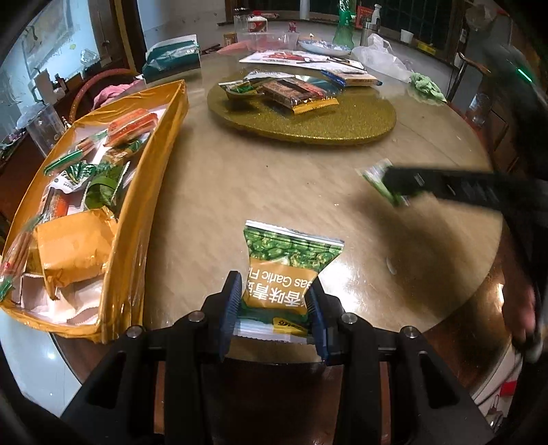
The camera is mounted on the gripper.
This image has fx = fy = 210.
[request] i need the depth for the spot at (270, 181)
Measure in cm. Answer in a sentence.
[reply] From where the picture was taken, the spot at (270, 181) is about 20.8 cm away.
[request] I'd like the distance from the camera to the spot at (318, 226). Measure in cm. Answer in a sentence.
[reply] The spot at (318, 226) lies at roughly 18.1 cm from the camera.
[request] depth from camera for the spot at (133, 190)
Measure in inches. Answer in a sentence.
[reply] Measured from the camera, the spot at (133, 190) is 4.4 in away.
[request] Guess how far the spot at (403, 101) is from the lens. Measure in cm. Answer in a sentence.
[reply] The distance between the lens and the spot at (403, 101) is 34.1 cm.
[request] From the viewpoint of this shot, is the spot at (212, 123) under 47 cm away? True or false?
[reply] true
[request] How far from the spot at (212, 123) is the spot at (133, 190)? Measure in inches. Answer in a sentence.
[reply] The real-world distance between the spot at (133, 190) and the spot at (212, 123) is approximately 8.1 in.
